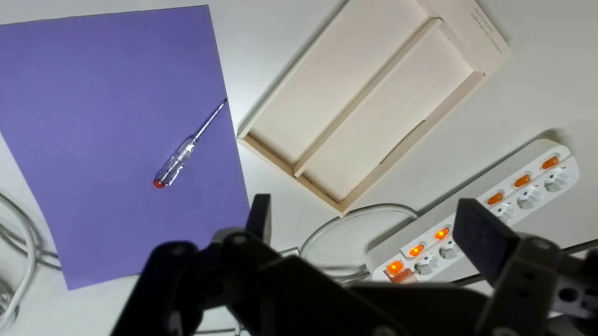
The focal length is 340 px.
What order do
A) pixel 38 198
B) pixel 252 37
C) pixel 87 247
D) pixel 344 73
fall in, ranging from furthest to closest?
pixel 87 247
pixel 38 198
pixel 344 73
pixel 252 37

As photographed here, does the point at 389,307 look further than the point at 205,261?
No

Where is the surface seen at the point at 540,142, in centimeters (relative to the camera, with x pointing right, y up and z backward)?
(32.8, 3.8, -46.9)

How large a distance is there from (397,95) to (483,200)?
0.19 m

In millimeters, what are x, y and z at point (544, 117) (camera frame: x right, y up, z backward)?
(331, 71, -465)

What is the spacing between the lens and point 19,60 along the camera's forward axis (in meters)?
0.36

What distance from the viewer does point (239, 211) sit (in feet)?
1.56

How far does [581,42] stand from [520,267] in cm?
47.2

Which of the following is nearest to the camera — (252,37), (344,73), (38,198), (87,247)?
(252,37)

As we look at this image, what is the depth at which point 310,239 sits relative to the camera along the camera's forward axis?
50.4 cm

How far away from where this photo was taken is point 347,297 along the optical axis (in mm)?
81

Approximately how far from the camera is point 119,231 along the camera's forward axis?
46.5 cm

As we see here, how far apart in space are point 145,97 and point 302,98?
7.14 inches

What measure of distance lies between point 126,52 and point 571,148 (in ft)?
1.96

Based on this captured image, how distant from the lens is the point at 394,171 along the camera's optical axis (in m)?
0.47

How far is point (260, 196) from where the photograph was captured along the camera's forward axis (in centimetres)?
15.1

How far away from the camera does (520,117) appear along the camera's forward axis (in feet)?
1.51

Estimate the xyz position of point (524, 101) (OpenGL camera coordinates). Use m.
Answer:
(0.293, 0.090, -0.450)

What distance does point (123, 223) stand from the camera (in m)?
0.46

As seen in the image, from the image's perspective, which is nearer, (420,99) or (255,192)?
(420,99)

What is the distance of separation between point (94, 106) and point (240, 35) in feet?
0.61

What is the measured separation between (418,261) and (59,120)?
19.49 inches

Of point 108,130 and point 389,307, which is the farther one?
point 108,130
